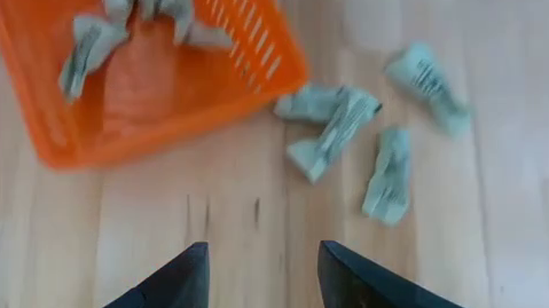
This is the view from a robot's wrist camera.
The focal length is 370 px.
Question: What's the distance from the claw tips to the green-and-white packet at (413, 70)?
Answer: About 17.8 cm.

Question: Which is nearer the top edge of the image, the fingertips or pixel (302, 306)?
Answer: The fingertips.

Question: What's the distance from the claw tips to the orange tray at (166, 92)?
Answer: About 13.1 cm.

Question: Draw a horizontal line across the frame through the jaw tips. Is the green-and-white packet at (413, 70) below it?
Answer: No.

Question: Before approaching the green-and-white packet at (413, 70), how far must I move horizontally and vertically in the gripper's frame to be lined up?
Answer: Right 9.8 cm / up 5.0 cm.

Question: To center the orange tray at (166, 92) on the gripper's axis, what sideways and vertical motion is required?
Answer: Left 4.8 cm / up 3.8 cm.

